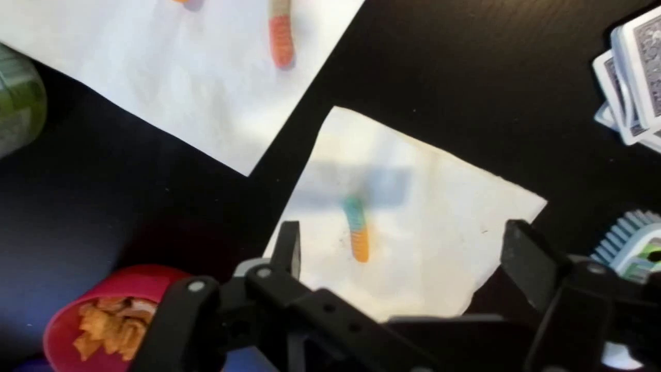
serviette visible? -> yes
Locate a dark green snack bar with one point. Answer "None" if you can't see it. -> None
